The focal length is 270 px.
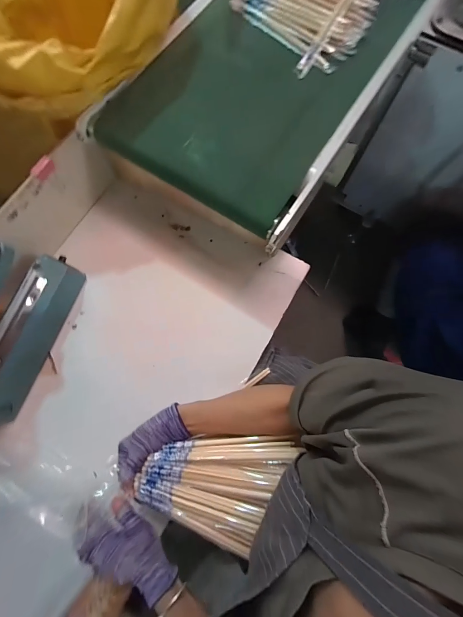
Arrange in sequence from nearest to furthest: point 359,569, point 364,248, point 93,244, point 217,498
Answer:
1. point 359,569
2. point 217,498
3. point 93,244
4. point 364,248

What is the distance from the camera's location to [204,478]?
369 millimetres

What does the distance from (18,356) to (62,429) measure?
15.7 centimetres

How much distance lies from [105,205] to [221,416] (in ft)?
1.699

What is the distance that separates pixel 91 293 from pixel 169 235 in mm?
207

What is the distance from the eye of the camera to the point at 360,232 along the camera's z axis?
1090 mm

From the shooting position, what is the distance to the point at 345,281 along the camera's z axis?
1.162 meters

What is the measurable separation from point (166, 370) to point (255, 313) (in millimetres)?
211

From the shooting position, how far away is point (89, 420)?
0.522m

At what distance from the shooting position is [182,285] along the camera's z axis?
584 mm

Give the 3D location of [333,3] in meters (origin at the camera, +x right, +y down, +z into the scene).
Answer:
(0.196, -0.584, 0.519)

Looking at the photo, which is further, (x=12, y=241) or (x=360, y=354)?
(x=360, y=354)

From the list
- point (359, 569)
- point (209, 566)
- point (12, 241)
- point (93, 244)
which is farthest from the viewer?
point (209, 566)

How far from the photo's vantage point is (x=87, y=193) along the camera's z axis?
1.923 feet

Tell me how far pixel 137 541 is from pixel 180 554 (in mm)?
638

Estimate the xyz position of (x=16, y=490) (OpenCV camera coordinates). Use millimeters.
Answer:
(-325, 276, 410)

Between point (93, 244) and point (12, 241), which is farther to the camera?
point (93, 244)

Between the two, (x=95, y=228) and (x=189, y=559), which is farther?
(x=189, y=559)

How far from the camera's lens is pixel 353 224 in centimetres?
109.4

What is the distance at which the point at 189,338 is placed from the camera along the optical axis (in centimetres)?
52.6

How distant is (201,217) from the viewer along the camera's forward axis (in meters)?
0.606

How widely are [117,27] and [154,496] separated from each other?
0.688 metres

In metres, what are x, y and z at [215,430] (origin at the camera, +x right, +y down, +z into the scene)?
(-0.025, 0.187, 0.414)
